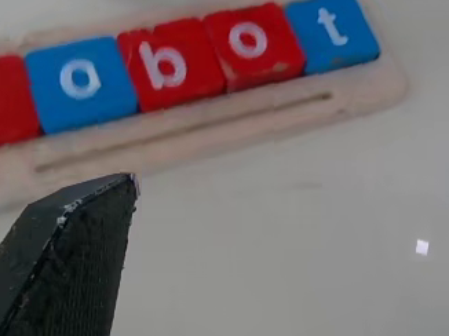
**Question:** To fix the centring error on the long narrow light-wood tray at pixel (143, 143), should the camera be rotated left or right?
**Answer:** Left.

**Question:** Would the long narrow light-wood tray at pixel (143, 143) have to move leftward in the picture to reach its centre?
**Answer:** No.

